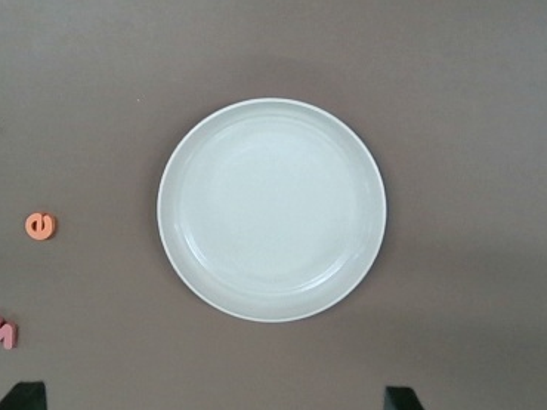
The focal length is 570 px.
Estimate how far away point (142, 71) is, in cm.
50.7
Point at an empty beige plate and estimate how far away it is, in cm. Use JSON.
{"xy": [272, 207], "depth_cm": 51.6}
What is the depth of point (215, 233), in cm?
52.2
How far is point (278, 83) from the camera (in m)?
0.503
